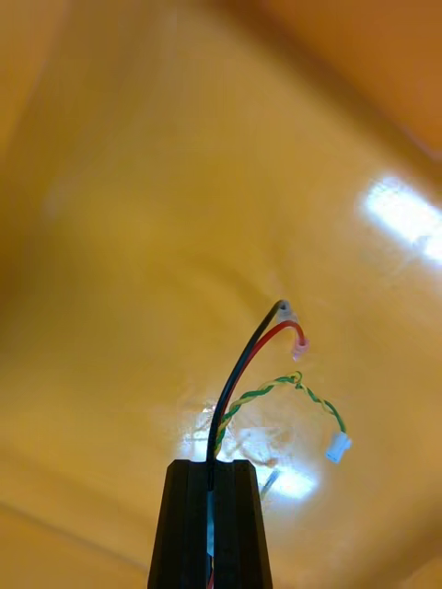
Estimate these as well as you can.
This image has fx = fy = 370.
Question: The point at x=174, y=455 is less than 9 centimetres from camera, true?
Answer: no

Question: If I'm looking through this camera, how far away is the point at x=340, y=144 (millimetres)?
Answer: I'd say 132 millimetres.

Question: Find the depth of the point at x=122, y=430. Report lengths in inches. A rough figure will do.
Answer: The point at x=122, y=430 sits about 7 inches away.

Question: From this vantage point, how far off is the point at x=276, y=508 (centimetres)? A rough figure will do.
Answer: About 20 centimetres.

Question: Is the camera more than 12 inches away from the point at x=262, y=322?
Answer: no

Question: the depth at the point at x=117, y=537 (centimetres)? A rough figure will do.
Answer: Somewhere near 21 centimetres.

